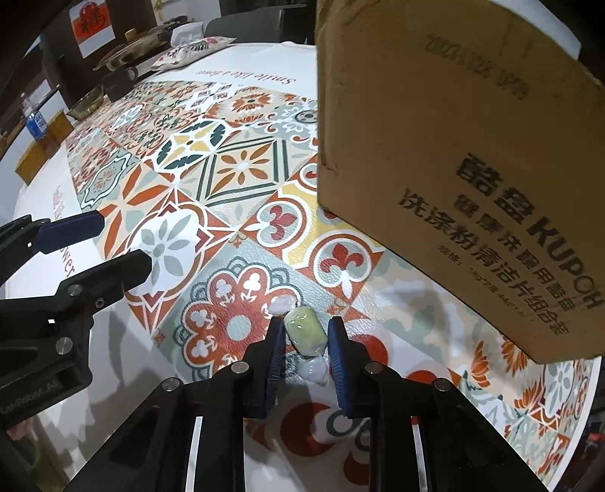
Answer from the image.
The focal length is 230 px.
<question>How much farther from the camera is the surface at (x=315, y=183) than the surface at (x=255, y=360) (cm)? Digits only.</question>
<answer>8.9</answer>
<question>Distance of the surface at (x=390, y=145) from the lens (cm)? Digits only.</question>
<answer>8.2</answer>
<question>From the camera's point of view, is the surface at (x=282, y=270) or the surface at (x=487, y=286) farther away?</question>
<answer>surface at (x=282, y=270)</answer>
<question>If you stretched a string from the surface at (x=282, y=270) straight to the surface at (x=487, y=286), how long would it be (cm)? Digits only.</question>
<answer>12.5</answer>
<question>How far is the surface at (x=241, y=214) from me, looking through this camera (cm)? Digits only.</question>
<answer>16.5</answer>
